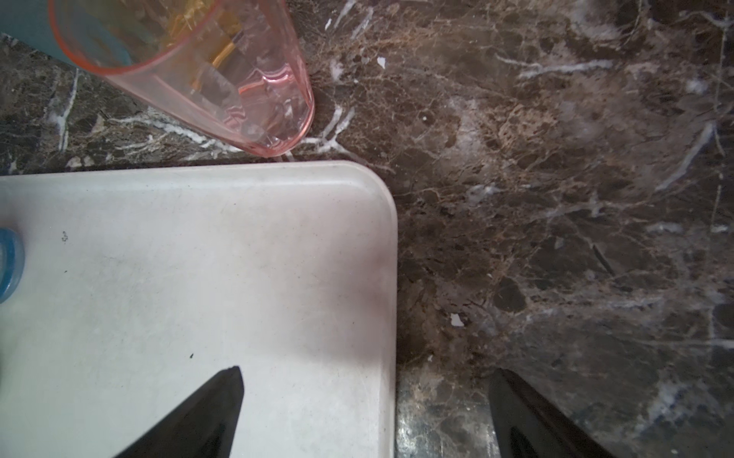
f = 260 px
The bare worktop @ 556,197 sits 6 inches from the camera.
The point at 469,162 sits 6 inches from the camera.
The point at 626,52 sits 6 inches from the camera.
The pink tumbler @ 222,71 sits 4 inches from the camera.
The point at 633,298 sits 5 inches from the camera.
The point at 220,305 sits 7 inches from the camera.
